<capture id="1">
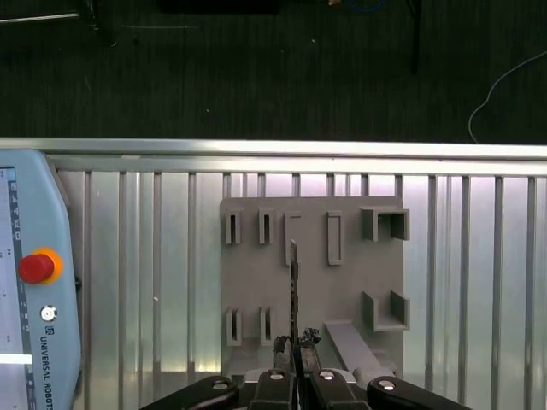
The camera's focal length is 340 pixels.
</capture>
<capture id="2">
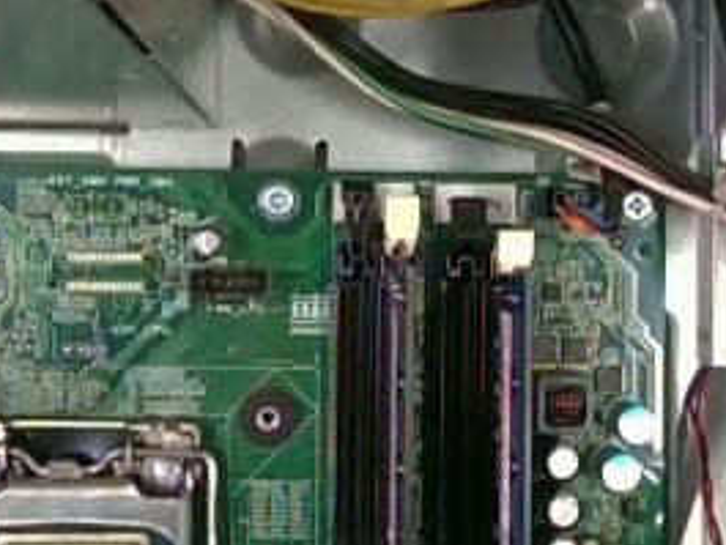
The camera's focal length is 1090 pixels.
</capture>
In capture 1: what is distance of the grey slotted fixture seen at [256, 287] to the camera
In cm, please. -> 38.2 cm or so.
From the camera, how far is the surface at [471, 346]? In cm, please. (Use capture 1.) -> Close to 39.4 cm.
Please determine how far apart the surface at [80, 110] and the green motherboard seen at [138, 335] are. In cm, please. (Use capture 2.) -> Close to 4.7 cm.
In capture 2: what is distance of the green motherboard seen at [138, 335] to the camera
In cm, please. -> Roughly 21.8 cm.
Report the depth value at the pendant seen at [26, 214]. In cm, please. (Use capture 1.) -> The camera is 34.4 cm from the pendant seen at [26, 214].
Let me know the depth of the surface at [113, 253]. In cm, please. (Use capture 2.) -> Estimated at 21.7 cm.
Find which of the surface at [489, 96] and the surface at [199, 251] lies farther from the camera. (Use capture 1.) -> The farther one is the surface at [489, 96].
